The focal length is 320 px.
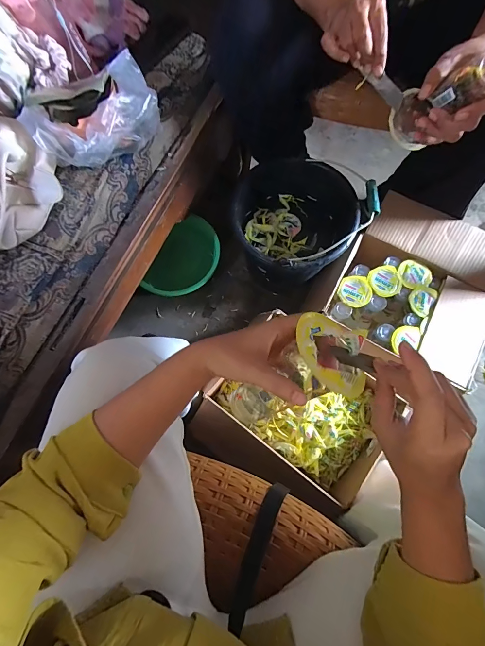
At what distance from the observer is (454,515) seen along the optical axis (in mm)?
249

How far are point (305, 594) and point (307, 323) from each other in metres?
0.35

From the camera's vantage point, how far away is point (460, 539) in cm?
24.7

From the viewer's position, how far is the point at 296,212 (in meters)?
0.78

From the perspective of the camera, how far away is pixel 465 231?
0.72 meters

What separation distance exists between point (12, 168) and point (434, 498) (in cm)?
65.7

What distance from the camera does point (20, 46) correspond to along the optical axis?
1.636 feet

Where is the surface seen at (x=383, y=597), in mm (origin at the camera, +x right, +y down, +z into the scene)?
(130, 253, 294)

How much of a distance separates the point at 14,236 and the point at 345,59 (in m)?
0.54

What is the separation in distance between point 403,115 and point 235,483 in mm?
542

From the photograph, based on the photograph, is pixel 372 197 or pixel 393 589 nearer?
pixel 393 589

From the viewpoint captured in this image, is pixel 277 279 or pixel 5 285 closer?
pixel 5 285

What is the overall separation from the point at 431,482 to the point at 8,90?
787mm

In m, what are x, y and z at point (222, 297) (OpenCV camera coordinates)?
(-0.054, -0.068, 0.869)

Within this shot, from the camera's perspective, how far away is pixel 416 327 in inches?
27.59

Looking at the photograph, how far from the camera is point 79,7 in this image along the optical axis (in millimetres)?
599

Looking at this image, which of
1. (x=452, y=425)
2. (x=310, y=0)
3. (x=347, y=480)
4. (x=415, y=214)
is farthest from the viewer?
(x=415, y=214)

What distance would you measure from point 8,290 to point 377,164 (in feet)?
3.34

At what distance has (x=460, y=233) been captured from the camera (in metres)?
0.73

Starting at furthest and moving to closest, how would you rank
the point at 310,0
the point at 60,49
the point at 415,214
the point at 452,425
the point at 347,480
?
the point at 415,214, the point at 347,480, the point at 60,49, the point at 310,0, the point at 452,425

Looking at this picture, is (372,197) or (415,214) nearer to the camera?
(372,197)

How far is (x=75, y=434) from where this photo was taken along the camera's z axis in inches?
11.14

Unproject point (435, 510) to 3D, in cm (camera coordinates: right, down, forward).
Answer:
(14.8, 14.4, 24.5)
